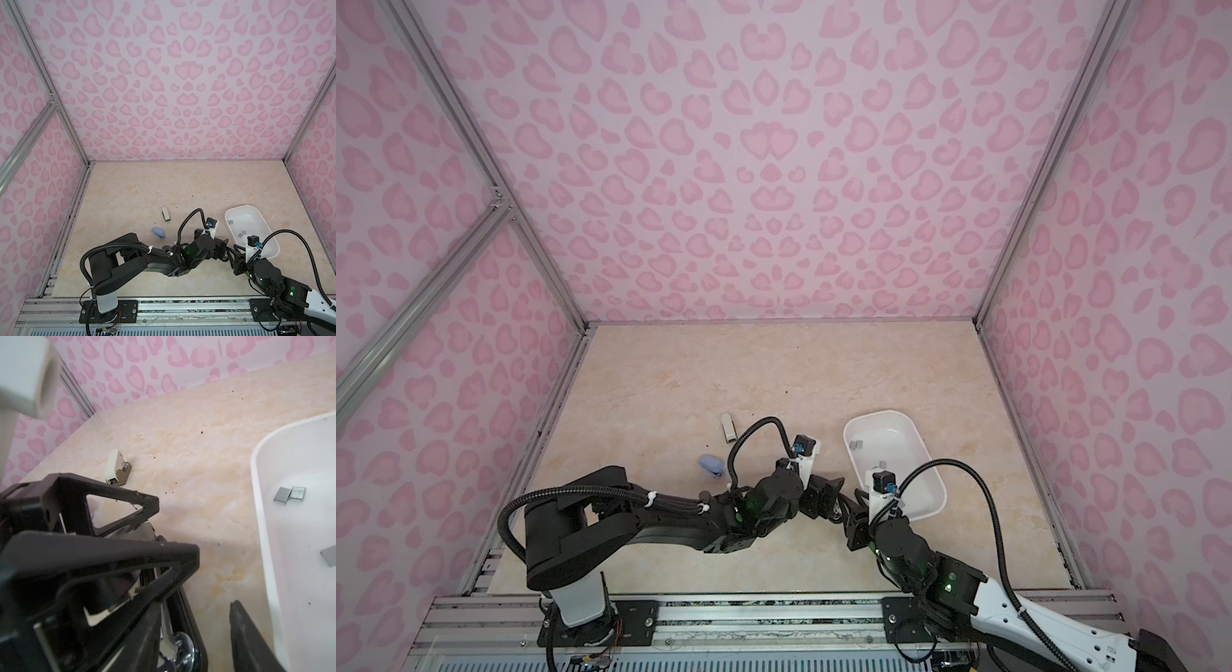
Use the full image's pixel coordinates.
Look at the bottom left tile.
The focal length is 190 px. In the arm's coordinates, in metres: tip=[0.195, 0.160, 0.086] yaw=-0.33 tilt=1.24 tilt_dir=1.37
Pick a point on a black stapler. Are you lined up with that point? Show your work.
Black stapler: pixel (182, 651)
Where the gripper would land if lowered straight down: (226, 640)
Gap right in the image ≈ -0.030 m
Gap up in the image ≈ -0.008 m
Image right, in the arm's axes = (cos(yaw), sin(yaw)) = (cos(-0.33), sin(-0.33)) = (0.946, -0.324)
Image up, in the arm's axes = (-sin(yaw), cos(yaw)) = (0.324, 0.946)
Move = gap right * image right + gap up * image up = -0.030 * (0.946, -0.324) + (-0.008) * (0.324, 0.946) = (-0.031, 0.002) m
New position = tip + move = (0.195, 0.160) + (-0.031, 0.002) = (0.164, 0.162) m
Distance to move = sqrt((-0.031)^2 + 0.002^2) = 0.031 m
Lined up (within 0.02 m)? 0.031 >= 0.02, so no
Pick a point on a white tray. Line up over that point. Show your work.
White tray: pixel (254, 467)
Where the gripper would land if lowered straight down: (226, 640)
Gap right in the image ≈ 0.054 m
Gap up in the image ≈ 0.111 m
Image right, in the arm's axes = (cos(yaw), sin(yaw)) = (cos(-0.33), sin(-0.33)) = (0.946, -0.324)
Image up, in the arm's axes = (-sin(yaw), cos(yaw)) = (0.324, 0.946)
Move = gap right * image right + gap up * image up = 0.054 * (0.946, -0.324) + 0.111 * (0.324, 0.946) = (0.087, 0.088) m
New position = tip + move = (0.195, 0.160) + (0.087, 0.088) = (0.282, 0.248) m
Distance to move = sqrt(0.087^2 + 0.088^2) = 0.124 m
Lined up before the move (within 0.02 m)? 0.124 >= 0.02, so no
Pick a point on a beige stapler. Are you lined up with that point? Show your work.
Beige stapler: pixel (117, 470)
Where the gripper would land if lowered straight down: (226, 640)
Gap right in the image ≈ -0.165 m
Gap up in the image ≈ 0.249 m
Image right, in the arm's axes = (cos(yaw), sin(yaw)) = (cos(-0.33), sin(-0.33)) = (0.946, -0.324)
Image up, in the arm's axes = (-sin(yaw), cos(yaw)) = (0.324, 0.946)
Move = gap right * image right + gap up * image up = -0.165 * (0.946, -0.324) + 0.249 * (0.324, 0.946) = (-0.075, 0.289) m
New position = tip + move = (0.195, 0.160) + (-0.075, 0.289) = (0.120, 0.449) m
Distance to move = sqrt((-0.075)^2 + 0.289^2) = 0.299 m
Lined up (within 0.02 m)? 0.299 >= 0.02, so no
